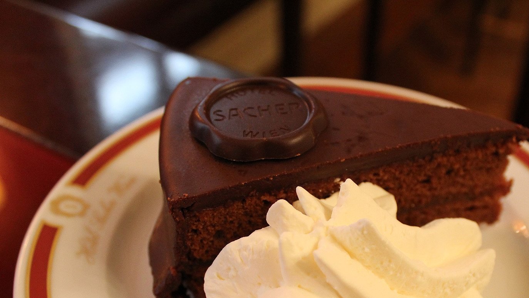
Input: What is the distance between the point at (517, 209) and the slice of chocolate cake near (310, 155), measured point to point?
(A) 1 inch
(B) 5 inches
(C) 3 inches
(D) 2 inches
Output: C
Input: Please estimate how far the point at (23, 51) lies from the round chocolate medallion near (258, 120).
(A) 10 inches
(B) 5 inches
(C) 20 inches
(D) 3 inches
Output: B
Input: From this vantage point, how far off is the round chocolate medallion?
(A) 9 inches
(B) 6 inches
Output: A
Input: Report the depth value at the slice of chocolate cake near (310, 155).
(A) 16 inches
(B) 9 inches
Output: B
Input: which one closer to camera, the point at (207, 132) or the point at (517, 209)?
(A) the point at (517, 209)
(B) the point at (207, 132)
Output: B
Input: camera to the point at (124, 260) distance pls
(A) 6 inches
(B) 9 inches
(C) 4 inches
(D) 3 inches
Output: B
